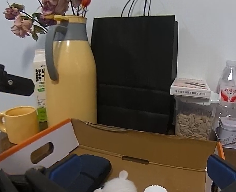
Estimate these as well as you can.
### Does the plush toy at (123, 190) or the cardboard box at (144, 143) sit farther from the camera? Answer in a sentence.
It's the cardboard box.

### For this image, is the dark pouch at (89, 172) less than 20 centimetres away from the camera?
no

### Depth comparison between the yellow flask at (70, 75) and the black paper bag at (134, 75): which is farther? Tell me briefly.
The black paper bag.

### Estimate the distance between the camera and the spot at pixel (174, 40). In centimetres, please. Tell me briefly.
Depth: 45.8 centimetres.

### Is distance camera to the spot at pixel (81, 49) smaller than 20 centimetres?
no

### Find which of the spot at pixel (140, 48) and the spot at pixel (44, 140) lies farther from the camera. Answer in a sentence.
The spot at pixel (140, 48) is further away.

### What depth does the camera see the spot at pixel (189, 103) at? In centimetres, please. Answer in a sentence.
Its depth is about 46.4 centimetres.

